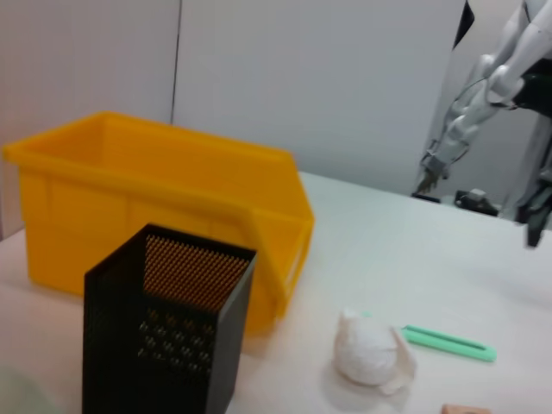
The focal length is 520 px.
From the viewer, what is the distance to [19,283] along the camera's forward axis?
0.435 meters

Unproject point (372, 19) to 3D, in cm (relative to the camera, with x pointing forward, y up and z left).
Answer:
(75.8, 27.2, -14.6)

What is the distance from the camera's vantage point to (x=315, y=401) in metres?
0.361

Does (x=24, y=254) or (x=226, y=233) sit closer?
(x=226, y=233)

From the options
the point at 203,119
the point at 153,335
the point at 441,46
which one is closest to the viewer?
the point at 153,335

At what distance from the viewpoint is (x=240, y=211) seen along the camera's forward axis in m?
0.351

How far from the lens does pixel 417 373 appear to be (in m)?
0.405

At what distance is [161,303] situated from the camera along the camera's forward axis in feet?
0.848

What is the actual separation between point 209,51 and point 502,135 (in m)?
2.042

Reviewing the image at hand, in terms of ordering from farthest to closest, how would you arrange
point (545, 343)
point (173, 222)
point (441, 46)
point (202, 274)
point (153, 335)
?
point (441, 46), point (545, 343), point (173, 222), point (202, 274), point (153, 335)

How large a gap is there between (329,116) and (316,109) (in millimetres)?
23

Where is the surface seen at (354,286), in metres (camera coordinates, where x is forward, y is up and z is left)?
(0.509, -0.075, -0.081)

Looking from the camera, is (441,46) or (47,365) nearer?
(47,365)

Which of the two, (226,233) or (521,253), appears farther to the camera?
(521,253)

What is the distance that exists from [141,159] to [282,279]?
20.1cm

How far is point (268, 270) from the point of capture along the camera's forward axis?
362 mm

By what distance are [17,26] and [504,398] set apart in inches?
19.01

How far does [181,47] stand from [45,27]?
0.359m

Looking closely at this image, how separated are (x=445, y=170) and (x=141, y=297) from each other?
1.870m

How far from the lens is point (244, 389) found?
361 millimetres

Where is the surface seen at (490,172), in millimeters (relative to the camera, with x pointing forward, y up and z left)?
(2539, 179, -1054)

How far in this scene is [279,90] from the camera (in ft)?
2.680

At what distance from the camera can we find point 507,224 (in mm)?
723
